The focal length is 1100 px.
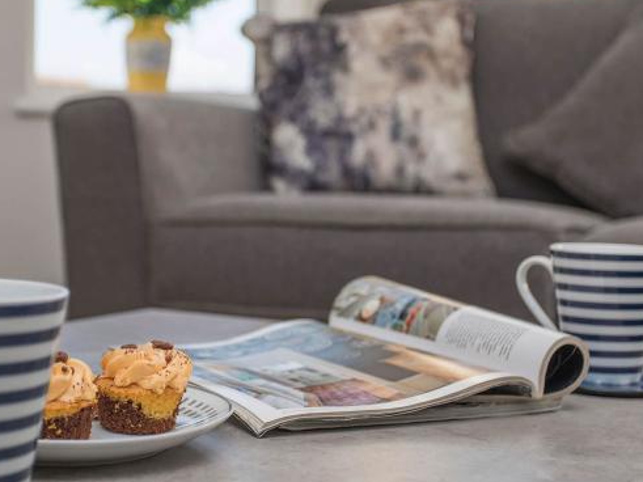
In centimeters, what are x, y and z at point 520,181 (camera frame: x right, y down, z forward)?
(42, -13, 236)

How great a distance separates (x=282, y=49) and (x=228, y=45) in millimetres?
1217

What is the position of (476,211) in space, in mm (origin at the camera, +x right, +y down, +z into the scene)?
(264, -51, 1892)

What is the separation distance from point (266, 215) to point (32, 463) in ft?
5.00

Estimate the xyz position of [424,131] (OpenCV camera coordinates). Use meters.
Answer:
(0.22, -0.23, 2.32)

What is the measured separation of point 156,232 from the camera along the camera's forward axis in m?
2.05

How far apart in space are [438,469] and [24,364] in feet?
0.93

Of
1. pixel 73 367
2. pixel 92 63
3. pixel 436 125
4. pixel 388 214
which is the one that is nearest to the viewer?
pixel 73 367

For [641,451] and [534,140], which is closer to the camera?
[641,451]

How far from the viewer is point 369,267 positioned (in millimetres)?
1903

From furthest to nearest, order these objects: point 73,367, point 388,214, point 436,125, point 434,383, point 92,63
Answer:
point 92,63, point 436,125, point 388,214, point 434,383, point 73,367

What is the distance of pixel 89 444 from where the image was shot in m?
0.59

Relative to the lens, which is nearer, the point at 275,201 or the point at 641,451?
the point at 641,451

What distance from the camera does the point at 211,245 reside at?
2009 mm

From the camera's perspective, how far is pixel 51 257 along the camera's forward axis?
315 centimetres

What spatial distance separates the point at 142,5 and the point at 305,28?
637mm

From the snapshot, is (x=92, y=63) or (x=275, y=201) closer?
(x=275, y=201)

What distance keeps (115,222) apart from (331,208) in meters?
0.41

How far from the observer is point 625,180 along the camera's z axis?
6.99ft

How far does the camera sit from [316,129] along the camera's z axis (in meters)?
2.35

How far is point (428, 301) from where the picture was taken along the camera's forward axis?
1.04 m

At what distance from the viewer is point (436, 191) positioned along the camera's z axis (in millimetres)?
2309

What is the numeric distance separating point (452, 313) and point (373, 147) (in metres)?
1.35
